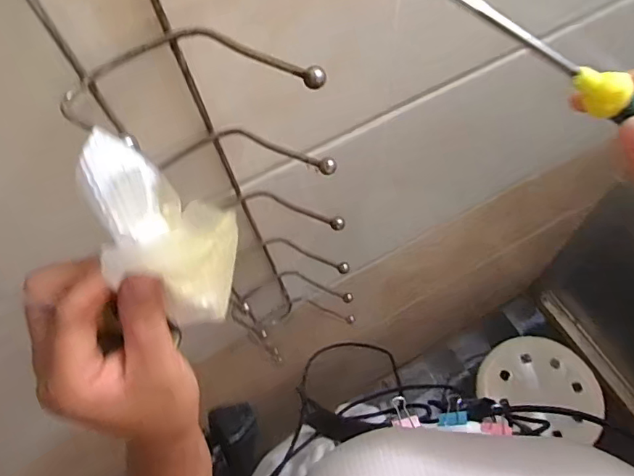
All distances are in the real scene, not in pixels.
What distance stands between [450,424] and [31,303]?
0.352 m

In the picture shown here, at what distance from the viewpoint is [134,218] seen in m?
0.210

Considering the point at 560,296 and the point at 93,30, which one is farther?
the point at 560,296

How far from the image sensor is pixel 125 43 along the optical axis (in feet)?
0.851

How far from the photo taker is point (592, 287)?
136.6 centimetres

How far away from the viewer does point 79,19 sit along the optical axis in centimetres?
24.0

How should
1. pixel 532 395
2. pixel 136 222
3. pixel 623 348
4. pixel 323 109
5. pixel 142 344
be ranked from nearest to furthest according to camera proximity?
1. pixel 136 222
2. pixel 142 344
3. pixel 323 109
4. pixel 532 395
5. pixel 623 348

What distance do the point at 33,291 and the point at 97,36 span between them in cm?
12.5

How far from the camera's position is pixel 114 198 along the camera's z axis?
0.204 metres

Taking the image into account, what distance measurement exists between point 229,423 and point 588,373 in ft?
3.485

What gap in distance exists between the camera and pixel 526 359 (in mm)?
1194

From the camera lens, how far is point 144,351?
236mm

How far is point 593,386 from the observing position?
1.160 meters

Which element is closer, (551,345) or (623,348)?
(551,345)

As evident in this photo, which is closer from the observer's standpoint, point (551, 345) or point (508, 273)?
point (551, 345)

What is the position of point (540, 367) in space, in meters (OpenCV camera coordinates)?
(0.519, 0.300, 1.191)

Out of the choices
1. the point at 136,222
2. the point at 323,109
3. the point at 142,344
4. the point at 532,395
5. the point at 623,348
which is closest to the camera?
the point at 136,222

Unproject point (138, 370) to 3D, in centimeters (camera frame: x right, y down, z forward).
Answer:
(-8.2, 6.1, 23.7)

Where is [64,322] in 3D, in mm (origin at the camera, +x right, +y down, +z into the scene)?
(-108, 36, 221)

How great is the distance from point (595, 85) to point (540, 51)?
2.8 cm

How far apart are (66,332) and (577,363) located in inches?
47.85

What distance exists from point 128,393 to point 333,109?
0.262 m

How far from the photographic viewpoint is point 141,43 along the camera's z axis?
0.865ft
